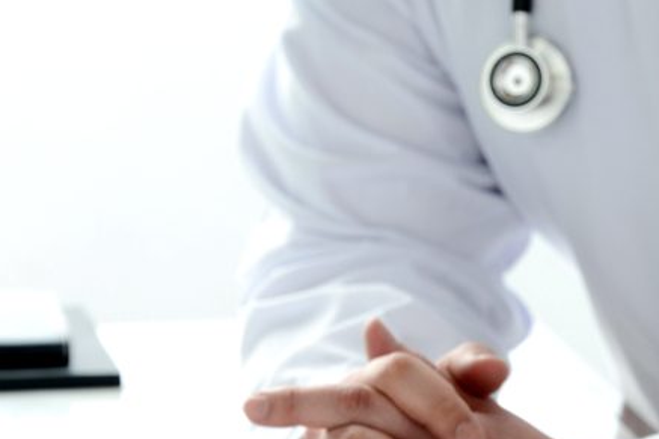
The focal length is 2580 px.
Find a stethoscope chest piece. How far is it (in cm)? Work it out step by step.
Location: (525, 82)
Opposite edges: (521, 132), (525, 17)
Apparent size = sqrt((525 - 521)^2 + (132 - 17)^2) = 115 px
Real size ≈ 5.7 cm
Depth = focal length * real size / apparent size = 2580 * 5.7 / 115 = 127.9 cm
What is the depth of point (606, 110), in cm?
127.5
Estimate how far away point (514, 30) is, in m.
1.275
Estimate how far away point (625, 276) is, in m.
1.318
